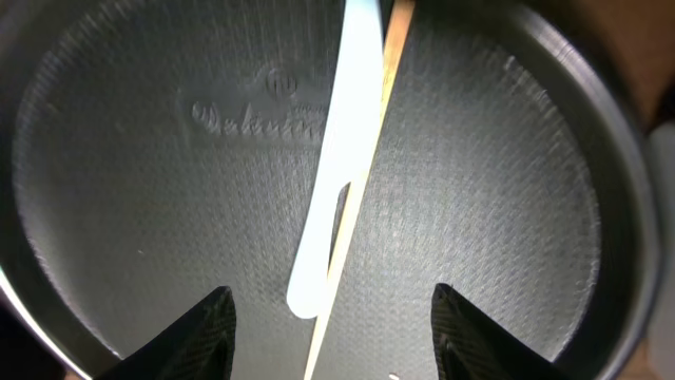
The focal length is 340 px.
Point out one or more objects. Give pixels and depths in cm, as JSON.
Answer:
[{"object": "chopstick", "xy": [390, 53], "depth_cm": 13.5}, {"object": "light blue spoon", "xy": [343, 127], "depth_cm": 15.1}, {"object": "round tray", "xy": [159, 212], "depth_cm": 19.0}]

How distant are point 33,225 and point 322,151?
19.1 cm

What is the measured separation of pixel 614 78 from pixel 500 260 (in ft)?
0.30

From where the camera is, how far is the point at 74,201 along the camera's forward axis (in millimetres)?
195

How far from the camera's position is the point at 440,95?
0.14 meters

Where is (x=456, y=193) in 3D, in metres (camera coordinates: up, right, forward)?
(-0.002, 0.057, 0.160)

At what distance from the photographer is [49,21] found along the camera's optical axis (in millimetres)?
142

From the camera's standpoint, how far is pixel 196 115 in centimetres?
16.0

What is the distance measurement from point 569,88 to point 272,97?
0.12m

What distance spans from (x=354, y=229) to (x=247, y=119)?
76mm

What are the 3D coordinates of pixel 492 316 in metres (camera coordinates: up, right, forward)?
(-0.072, 0.089, 0.192)

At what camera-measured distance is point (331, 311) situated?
0.21 m

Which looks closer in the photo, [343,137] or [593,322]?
[343,137]

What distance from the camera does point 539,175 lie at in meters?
0.15

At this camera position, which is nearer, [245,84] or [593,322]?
[245,84]

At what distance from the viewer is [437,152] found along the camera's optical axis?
0.15 meters

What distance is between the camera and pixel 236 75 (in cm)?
14.8
